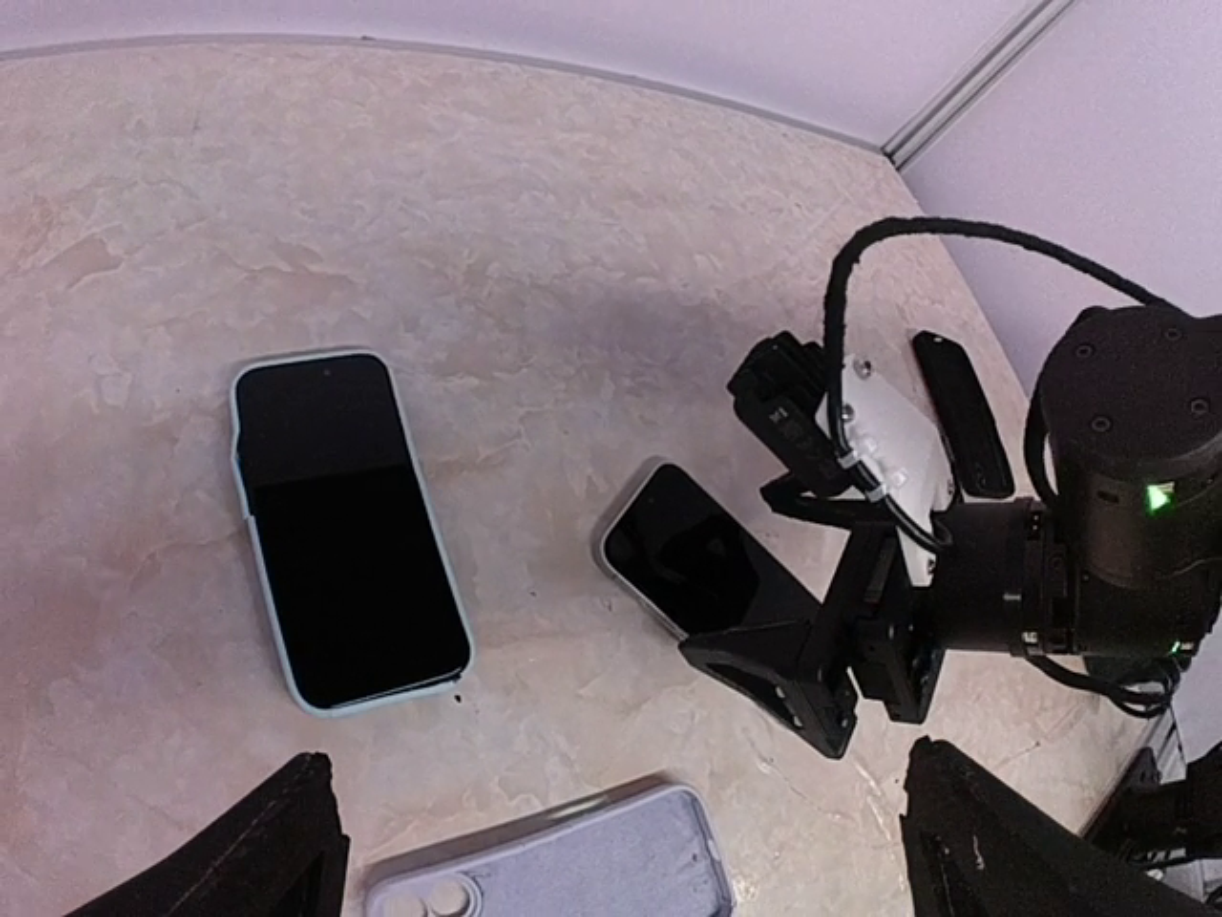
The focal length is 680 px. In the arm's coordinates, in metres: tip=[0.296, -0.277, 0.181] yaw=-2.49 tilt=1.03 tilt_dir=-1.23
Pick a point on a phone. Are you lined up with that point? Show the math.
Phone: at (371, 631)
Spot straight below the gripper: (414, 790)
Gap right in the image ~ -0.023 m
Gap up in the image ~ 0.059 m
Image right, in the arm's axes = (cos(yaw), sin(yaw)) = (cos(-2.49), sin(-2.49)) = (-0.795, -0.606)
Image up, in the arm's axes = (-sin(yaw), cos(yaw)) = (0.606, -0.795)
Move = gap right * image right + gap up * image up = -0.023 * (-0.795, -0.606) + 0.059 * (0.606, -0.795) = (0.054, -0.033) m
Goal = tip + move = (0.296, -0.277) + (0.054, -0.033) = (0.350, -0.310) m
Distance to move = sqrt(0.054**2 + (-0.033)**2) = 0.063 m
Lined up (within 0.02 m)? 0.063 >= 0.02, so no
